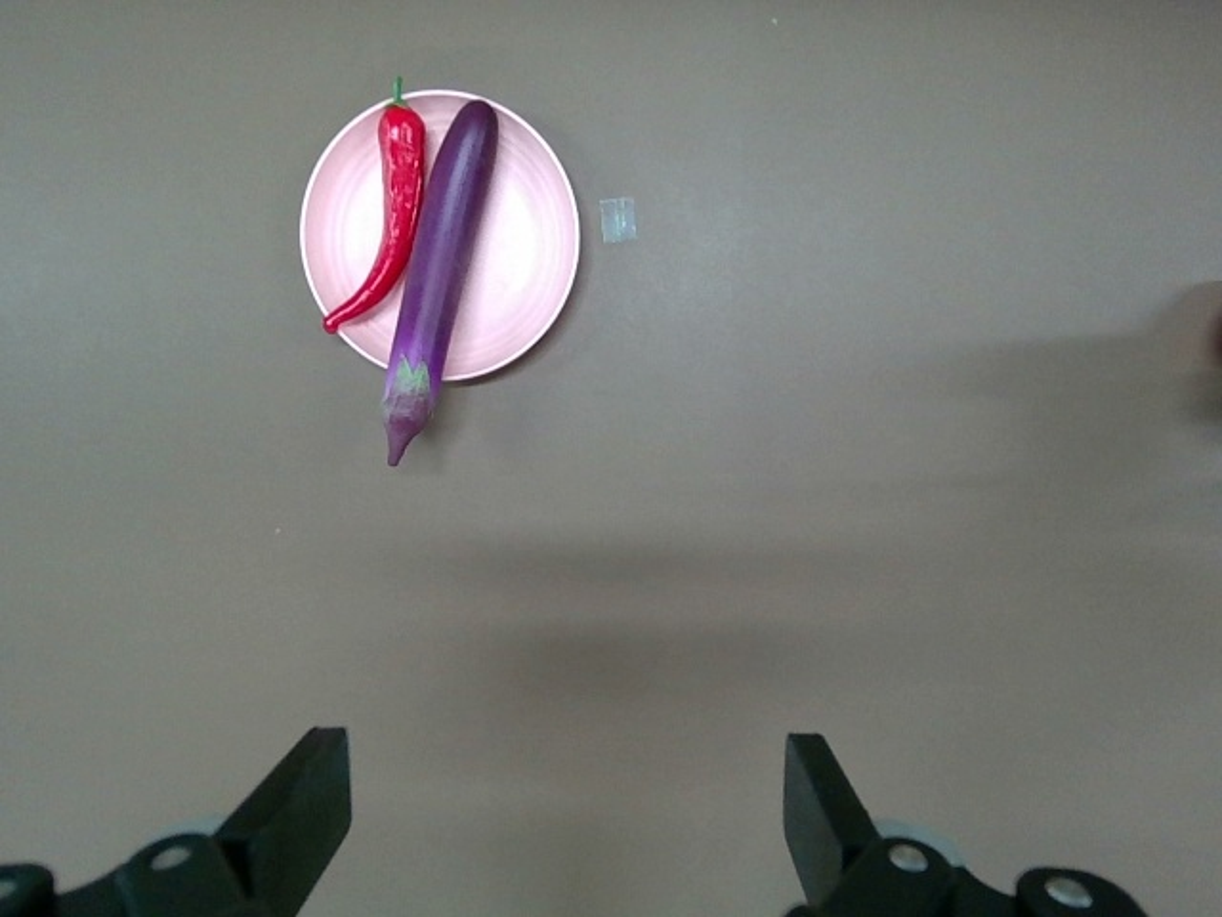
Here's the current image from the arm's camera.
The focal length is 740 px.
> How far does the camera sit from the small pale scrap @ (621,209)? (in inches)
21.0
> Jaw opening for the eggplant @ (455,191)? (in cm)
3.7
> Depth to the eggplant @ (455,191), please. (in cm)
49.6
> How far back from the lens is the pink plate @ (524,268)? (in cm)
53.5
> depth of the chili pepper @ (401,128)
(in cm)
50.0
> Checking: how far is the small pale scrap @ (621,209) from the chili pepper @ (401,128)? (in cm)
15.9
